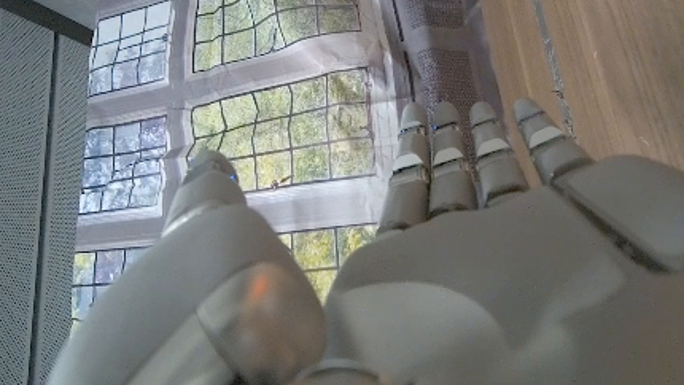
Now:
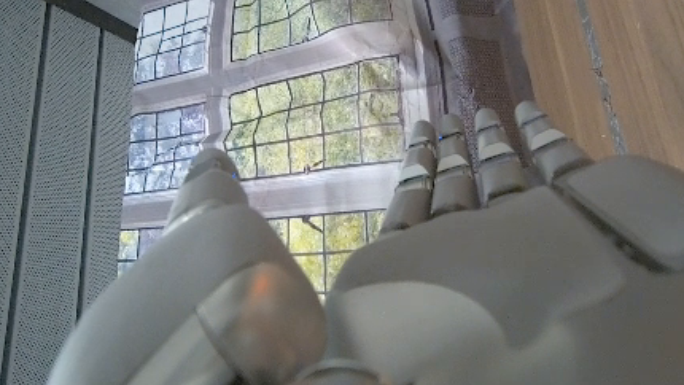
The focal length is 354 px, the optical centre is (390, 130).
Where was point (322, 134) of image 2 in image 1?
[289, 148]
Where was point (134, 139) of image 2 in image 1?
[89, 154]
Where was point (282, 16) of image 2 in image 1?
[246, 26]
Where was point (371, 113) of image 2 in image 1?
[340, 127]
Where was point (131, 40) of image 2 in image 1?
[87, 47]
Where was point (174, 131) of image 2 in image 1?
[133, 145]
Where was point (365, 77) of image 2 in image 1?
[333, 89]
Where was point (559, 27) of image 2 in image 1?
[523, 44]
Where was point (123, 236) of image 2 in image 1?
[78, 259]
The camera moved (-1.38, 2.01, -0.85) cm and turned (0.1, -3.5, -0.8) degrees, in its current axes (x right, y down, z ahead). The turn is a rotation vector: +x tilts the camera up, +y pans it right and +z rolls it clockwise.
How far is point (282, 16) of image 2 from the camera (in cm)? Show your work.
Same point in image 1: (246, 26)
Lens distortion: small, but non-square pixels can throw off triangulation
Depth by eye ≈ 66.9 cm
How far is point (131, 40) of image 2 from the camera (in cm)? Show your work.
Same point in image 1: (87, 47)
Lens distortion: small, but non-square pixels can throw off triangulation
Depth by eye ≈ 161.7 cm
